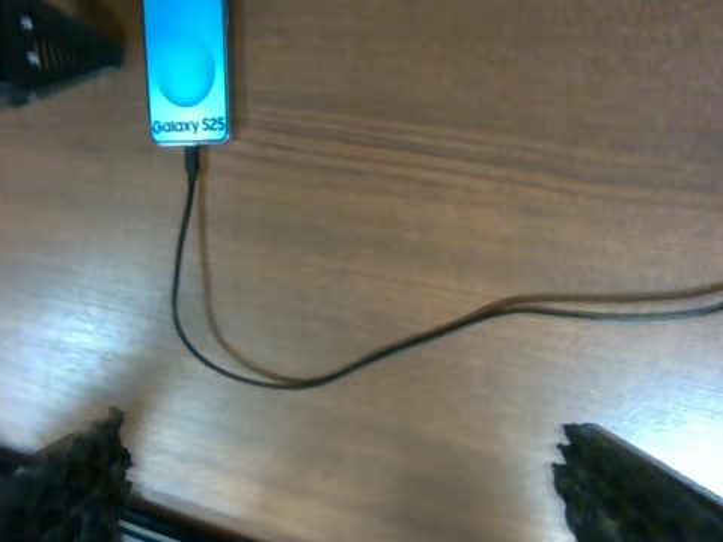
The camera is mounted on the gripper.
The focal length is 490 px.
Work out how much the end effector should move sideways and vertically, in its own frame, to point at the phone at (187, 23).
Move 11.4 cm to the left and 8.7 cm up.
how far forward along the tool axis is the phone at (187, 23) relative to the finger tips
I'd say 31.4 cm.
